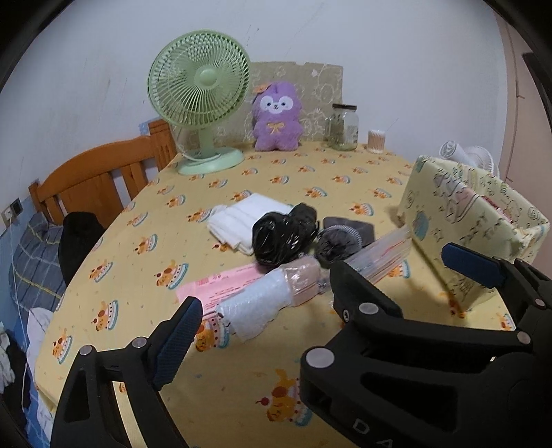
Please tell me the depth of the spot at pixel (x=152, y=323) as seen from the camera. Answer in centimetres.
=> 15.2 centimetres
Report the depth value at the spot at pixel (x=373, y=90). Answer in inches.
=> 20.8 inches
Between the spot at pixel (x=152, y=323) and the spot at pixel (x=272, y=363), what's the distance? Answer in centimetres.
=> 10.9 centimetres
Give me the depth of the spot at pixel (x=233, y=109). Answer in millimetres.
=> 382 millimetres
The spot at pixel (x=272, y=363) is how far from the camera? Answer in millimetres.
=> 130 millimetres
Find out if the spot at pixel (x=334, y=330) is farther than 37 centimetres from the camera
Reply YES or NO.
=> NO
